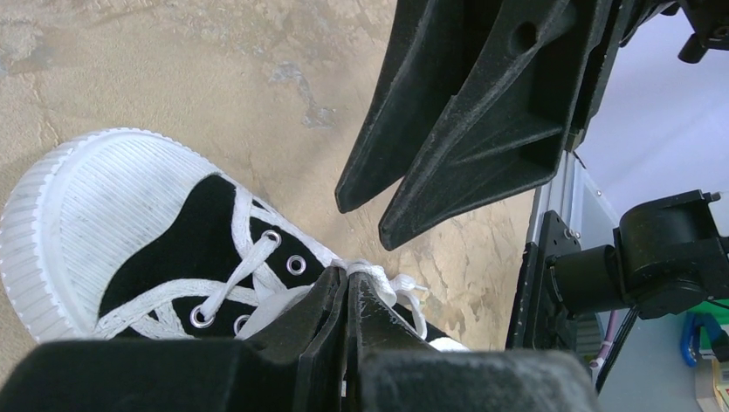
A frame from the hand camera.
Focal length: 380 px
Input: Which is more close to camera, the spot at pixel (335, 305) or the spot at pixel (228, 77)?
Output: The spot at pixel (335, 305).
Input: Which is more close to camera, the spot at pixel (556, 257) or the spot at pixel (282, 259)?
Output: The spot at pixel (282, 259).
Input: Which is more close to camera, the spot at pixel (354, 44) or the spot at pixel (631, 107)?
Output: The spot at pixel (354, 44).
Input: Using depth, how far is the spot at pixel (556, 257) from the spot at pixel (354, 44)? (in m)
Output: Approximately 0.300 metres.
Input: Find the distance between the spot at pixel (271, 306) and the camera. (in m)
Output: Depth: 0.141 metres.
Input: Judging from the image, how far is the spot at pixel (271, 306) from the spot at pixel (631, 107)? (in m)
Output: The distance is about 0.589 metres.
